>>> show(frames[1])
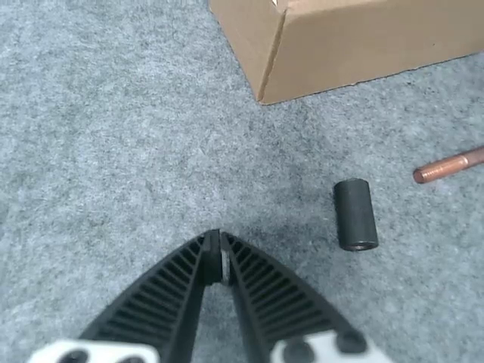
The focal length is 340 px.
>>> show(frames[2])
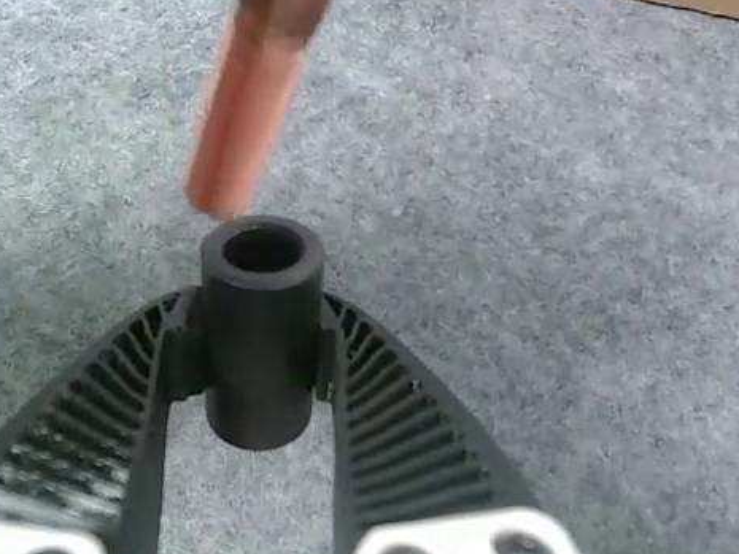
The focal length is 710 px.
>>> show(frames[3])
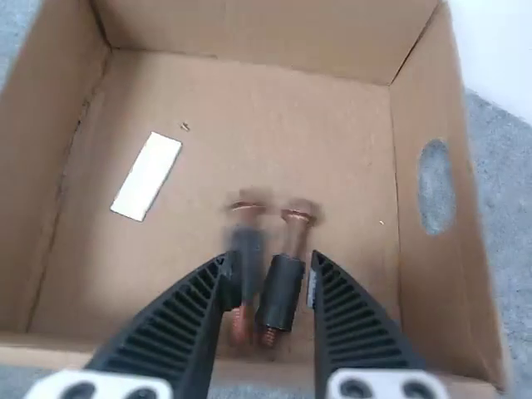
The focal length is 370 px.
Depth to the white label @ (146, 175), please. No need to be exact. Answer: 21 cm
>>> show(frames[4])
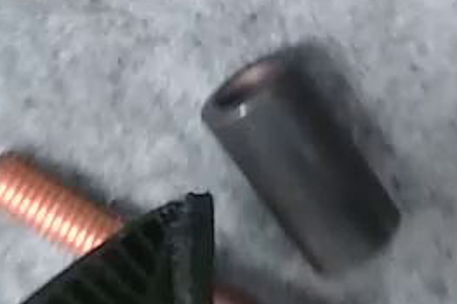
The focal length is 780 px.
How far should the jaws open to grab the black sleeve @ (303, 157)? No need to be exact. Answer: 2 cm
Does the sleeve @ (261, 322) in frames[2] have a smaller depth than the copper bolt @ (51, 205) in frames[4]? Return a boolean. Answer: true
